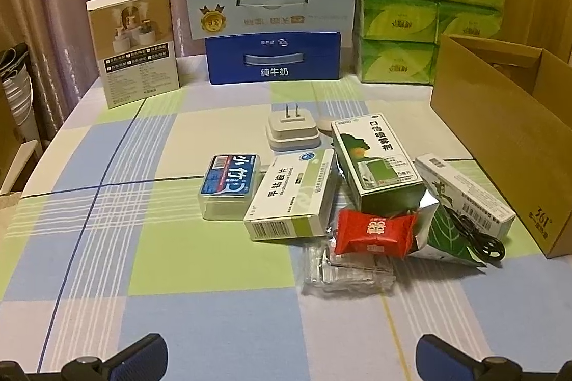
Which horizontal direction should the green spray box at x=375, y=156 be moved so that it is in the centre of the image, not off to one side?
Left.
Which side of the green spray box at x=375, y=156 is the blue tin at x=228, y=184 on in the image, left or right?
Left.
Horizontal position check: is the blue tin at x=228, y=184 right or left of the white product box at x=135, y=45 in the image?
Right.
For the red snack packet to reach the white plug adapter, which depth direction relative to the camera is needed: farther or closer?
Farther.
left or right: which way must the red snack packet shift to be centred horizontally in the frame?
Left.
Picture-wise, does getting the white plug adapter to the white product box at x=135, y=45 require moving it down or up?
Up.
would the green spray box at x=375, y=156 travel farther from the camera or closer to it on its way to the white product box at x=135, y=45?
Farther.
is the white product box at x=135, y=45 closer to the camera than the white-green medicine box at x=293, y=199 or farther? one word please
Farther.
